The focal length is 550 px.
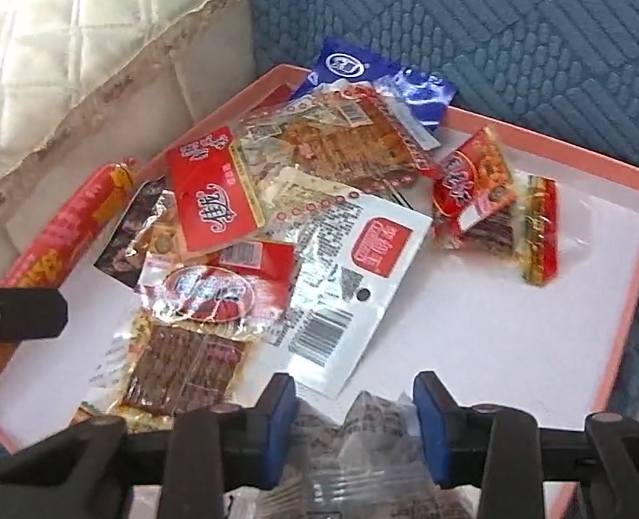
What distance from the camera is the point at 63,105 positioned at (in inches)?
11.28

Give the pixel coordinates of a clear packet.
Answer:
[365, 463]

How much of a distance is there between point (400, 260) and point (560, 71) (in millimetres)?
168

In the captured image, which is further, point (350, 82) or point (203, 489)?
point (350, 82)

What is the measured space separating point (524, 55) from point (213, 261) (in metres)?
0.239

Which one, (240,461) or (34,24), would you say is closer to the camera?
(240,461)

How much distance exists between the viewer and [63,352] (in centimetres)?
29.4

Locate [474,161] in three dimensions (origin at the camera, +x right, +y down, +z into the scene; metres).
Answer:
(0.096, -0.061, 0.327)

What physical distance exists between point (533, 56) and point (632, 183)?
4.23 inches

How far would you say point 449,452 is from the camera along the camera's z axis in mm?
90

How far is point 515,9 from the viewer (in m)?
0.310

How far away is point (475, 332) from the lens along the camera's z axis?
28.2 centimetres

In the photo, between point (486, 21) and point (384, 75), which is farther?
point (384, 75)

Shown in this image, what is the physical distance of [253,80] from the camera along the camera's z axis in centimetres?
44.1

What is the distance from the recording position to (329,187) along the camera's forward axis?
0.325 meters

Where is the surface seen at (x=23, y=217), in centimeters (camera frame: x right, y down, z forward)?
(-17.4, -2.4, 28.8)

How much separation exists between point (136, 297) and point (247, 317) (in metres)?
0.075

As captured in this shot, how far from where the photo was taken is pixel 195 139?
365mm

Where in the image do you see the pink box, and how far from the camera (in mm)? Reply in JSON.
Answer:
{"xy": [635, 269], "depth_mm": 276}
